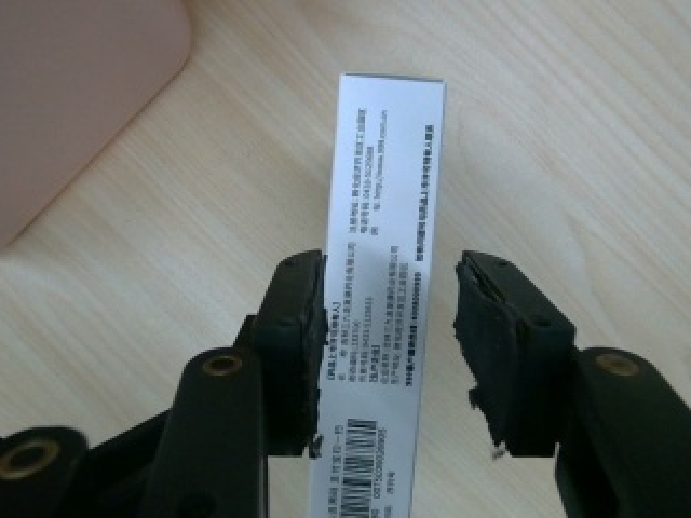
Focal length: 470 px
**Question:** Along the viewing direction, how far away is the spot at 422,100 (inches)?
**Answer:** 4.2 inches.

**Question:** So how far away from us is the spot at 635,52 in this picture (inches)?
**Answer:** 8.4 inches.

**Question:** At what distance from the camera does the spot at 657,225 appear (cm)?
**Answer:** 21.8 centimeters.

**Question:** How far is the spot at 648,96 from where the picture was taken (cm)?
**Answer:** 21.5 centimeters.

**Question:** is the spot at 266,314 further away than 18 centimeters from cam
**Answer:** No.

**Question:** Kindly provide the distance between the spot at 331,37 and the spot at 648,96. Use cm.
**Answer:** 15.0 centimeters.

